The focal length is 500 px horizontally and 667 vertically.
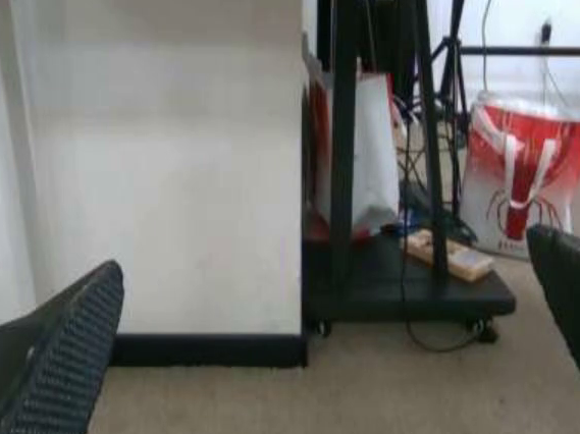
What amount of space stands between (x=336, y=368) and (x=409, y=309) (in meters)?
0.17

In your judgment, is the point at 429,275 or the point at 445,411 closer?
the point at 445,411

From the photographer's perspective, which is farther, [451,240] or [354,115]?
[451,240]

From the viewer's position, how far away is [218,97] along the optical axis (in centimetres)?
80.7

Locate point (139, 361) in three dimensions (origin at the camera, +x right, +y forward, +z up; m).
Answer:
(-0.276, 0.914, -0.202)

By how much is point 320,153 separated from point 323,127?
5.1cm

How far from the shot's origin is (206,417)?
0.80m

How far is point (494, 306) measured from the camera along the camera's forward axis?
96.7 cm

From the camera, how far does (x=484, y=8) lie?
2821 millimetres

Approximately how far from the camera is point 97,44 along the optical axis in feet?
2.57

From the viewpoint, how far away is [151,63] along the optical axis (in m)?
0.79

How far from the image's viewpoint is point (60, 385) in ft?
0.29

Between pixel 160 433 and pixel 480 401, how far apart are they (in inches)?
20.91

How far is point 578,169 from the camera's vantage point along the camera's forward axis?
1223mm

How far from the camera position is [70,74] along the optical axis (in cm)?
79.4

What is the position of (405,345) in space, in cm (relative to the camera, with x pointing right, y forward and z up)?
(23.0, 98.5, -19.3)

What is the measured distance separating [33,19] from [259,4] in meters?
0.36

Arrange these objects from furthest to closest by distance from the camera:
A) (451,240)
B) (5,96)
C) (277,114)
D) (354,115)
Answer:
(451,240) → (354,115) → (277,114) → (5,96)

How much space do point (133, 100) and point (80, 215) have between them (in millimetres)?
183

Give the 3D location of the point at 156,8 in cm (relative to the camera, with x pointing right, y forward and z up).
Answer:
(-20.6, 77.2, 24.3)

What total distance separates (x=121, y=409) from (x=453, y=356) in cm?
60.8

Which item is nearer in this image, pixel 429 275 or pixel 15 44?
pixel 15 44

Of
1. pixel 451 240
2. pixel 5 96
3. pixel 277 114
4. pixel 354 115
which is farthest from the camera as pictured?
pixel 451 240
